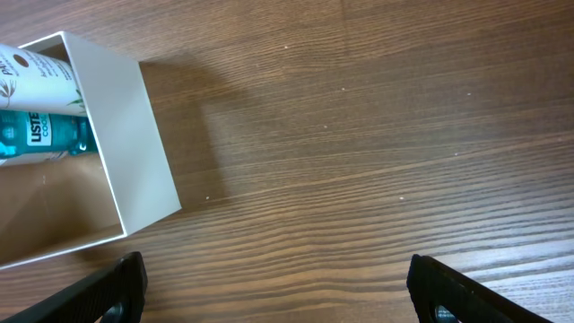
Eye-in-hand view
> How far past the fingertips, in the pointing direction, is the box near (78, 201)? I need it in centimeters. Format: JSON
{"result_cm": 23.9}
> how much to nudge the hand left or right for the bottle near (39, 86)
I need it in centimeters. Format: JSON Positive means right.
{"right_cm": -19.6}
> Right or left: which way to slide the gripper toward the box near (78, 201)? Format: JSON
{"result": "left"}
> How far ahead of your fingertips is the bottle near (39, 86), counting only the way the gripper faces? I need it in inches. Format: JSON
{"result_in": 6.3}
